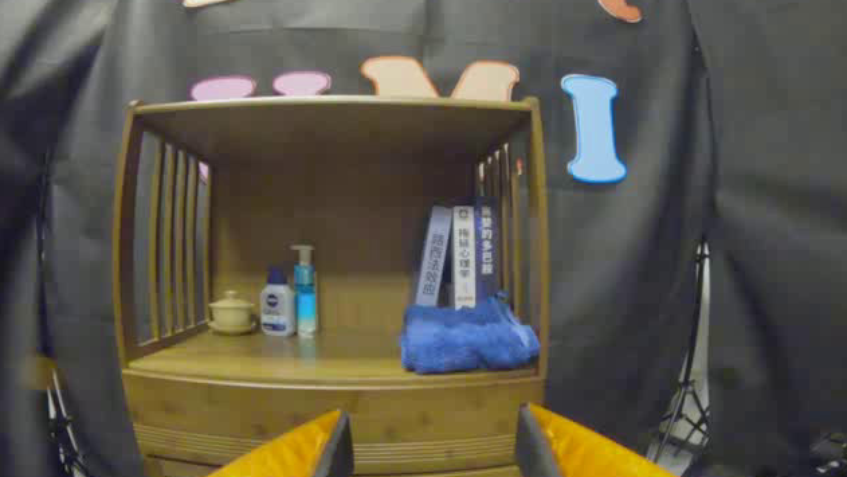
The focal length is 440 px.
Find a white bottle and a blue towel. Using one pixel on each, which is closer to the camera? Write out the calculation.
White bottle: pixel (277, 307), depth ≈ 74.5 cm
Blue towel: pixel (455, 340), depth ≈ 51.9 cm
Compare the depths: 51.9 < 74.5
Closer to the camera: blue towel
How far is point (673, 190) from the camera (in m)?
1.057
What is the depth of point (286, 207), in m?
0.845
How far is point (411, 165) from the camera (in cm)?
88.8
